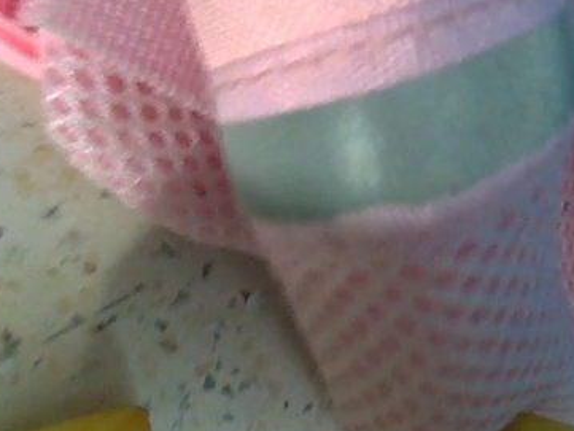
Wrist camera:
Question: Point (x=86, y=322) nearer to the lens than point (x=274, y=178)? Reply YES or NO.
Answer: NO

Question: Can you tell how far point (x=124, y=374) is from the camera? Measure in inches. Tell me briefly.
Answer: The depth is 3.9 inches.

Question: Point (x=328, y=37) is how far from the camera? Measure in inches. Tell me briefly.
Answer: 2.5 inches or so.

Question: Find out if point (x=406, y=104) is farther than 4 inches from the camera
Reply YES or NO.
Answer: NO

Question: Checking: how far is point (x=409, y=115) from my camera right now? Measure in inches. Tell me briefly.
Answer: Somewhere near 2.6 inches.

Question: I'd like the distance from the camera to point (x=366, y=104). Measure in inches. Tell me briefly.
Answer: Around 2.6 inches.

